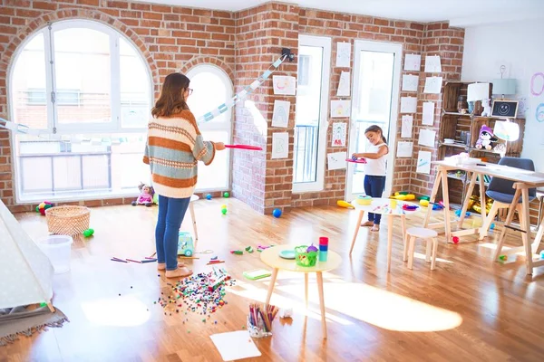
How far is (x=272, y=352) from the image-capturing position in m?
2.76

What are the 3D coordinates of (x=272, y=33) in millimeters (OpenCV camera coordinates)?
(5, -1557, 5453)

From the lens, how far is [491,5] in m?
5.28

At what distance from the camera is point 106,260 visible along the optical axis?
4.07m

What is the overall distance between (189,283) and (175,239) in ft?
1.09

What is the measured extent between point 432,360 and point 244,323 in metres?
1.08

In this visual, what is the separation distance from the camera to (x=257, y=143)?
231 inches

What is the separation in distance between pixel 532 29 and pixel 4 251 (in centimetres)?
554

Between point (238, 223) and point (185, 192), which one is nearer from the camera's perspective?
point (185, 192)

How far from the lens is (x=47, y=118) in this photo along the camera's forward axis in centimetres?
540

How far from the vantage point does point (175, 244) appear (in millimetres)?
3625

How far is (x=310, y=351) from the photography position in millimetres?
2799

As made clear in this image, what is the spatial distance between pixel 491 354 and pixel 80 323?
2.34m

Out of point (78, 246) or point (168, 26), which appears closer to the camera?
point (78, 246)

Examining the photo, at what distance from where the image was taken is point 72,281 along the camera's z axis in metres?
3.61

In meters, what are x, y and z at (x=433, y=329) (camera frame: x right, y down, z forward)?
(0.98, 0.91, 3.13)

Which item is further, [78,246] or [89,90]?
[89,90]

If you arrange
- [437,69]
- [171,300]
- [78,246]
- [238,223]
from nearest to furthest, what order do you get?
[171,300] < [78,246] < [238,223] < [437,69]

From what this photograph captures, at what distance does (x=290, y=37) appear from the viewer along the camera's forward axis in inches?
220

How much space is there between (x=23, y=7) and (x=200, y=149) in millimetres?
3031

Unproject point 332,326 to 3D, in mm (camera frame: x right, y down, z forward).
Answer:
(363, 877, 3109)

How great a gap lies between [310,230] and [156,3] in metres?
3.01

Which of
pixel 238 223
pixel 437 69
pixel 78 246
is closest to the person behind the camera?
pixel 78 246
